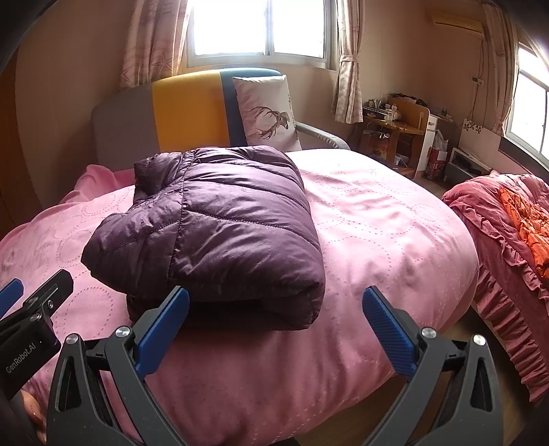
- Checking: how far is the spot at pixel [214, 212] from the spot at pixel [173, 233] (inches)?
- 1.6 in.
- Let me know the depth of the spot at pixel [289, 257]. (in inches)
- 6.2 in.
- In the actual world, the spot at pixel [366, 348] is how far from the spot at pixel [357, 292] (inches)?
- 2.8 in.
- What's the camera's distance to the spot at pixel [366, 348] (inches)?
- 7.4 in.
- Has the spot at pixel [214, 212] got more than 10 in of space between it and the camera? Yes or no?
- No.
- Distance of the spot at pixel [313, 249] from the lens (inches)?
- 7.2 in.
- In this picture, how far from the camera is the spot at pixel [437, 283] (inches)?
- 9.5 in.
